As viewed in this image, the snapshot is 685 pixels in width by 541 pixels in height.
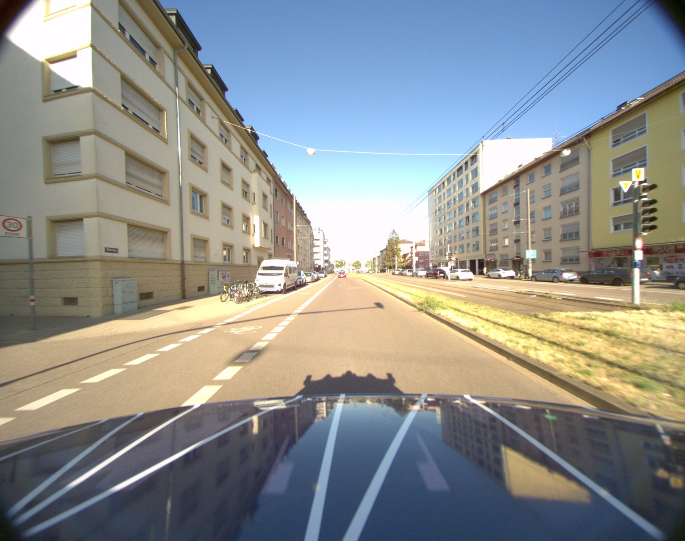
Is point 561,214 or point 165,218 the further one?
point 561,214

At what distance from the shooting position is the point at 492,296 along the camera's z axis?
13.4 meters

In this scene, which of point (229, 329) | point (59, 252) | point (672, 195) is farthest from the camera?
point (672, 195)

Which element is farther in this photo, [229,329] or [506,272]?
[506,272]

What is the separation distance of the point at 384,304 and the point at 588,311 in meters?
7.41

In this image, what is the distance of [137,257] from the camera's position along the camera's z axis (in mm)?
10776

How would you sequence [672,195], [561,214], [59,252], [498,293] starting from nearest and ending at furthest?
[59,252] → [498,293] → [672,195] → [561,214]

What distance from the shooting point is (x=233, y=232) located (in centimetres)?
1972

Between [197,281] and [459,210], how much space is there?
2120 inches

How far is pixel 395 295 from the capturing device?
13.5m

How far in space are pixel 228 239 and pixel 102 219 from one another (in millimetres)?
9783

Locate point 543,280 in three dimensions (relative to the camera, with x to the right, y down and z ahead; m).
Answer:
(21.58, 1.05, 25.86)

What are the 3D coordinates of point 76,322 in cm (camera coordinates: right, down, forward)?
(-971, 190, 885)

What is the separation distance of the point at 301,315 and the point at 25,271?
1107 cm

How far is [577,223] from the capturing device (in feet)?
88.4

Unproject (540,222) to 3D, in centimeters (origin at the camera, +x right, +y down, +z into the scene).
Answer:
(2626, -640, 3210)

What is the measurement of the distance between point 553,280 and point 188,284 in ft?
106

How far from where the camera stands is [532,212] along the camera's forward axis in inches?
1314

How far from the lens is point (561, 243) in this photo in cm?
2895

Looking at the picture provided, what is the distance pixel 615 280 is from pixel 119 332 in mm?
30770

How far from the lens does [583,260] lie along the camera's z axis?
26.2m

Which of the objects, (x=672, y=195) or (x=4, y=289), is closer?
(x=4, y=289)

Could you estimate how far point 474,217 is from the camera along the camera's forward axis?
47.9 meters
